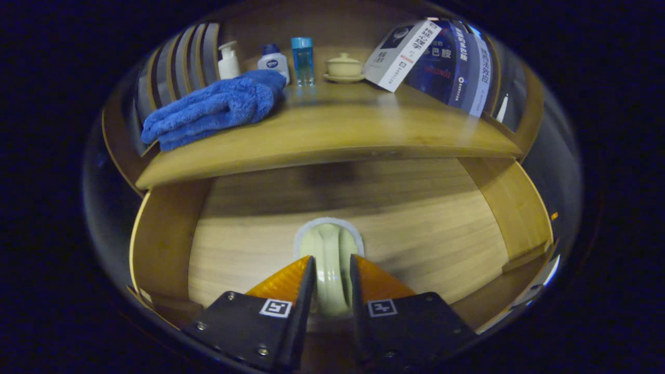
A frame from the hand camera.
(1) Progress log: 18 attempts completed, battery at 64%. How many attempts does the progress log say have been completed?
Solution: The log says 18 attempts have been completed.
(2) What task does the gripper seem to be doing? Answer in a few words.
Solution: Gripping a pale green handle-like object
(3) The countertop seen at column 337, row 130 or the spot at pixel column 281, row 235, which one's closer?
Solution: countertop seen at column 337, row 130
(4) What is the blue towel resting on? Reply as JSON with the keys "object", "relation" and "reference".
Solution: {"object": "blue towel", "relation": "on", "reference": "wooden surface"}
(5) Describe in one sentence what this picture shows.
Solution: A fisheye view shows a two-fingered gripper at a pale green object on wood, with a towel, some bottles, a small lidded dish and printed packaging on a wooden surface beyond.
